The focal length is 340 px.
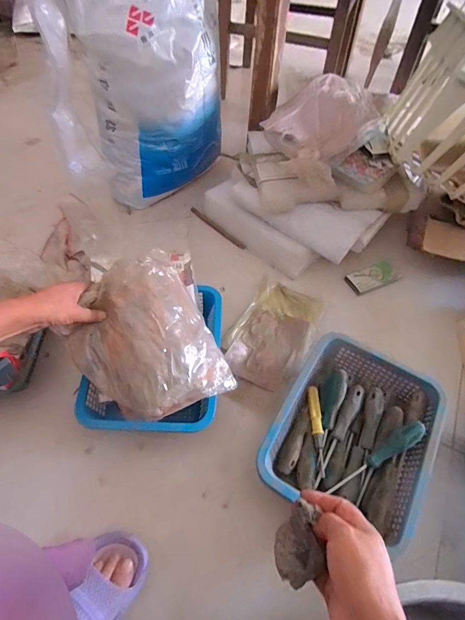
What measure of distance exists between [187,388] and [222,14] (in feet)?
4.010

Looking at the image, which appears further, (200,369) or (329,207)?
(329,207)

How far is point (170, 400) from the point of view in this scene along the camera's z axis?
0.493 meters

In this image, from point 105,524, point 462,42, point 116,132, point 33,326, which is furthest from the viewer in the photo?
point 116,132

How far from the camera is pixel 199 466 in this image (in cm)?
55.5

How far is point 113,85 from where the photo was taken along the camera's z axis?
0.711m

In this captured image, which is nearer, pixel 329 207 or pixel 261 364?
pixel 261 364

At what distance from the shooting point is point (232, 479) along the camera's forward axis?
0.541m

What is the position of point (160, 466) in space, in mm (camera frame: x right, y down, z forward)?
(-115, 252, 553)

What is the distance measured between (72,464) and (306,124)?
0.806 meters

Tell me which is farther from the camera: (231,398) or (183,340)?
(231,398)

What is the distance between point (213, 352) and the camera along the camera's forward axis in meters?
0.552

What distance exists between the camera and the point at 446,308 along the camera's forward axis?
745 millimetres

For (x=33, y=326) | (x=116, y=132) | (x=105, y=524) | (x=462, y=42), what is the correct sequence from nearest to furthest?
(x=33, y=326) → (x=105, y=524) → (x=462, y=42) → (x=116, y=132)

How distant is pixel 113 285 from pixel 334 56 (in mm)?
1116

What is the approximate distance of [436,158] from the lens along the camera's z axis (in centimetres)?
65.6

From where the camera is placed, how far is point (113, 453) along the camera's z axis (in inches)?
21.95

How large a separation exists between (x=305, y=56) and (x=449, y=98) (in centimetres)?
84.4

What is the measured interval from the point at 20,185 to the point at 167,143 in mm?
496

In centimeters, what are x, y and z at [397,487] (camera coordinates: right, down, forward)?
(24.6, 26.5, 51.3)

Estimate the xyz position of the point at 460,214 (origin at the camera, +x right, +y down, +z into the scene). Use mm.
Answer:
(499, -210, 751)

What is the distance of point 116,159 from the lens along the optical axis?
0.832 metres

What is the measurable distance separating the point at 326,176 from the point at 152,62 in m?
0.394
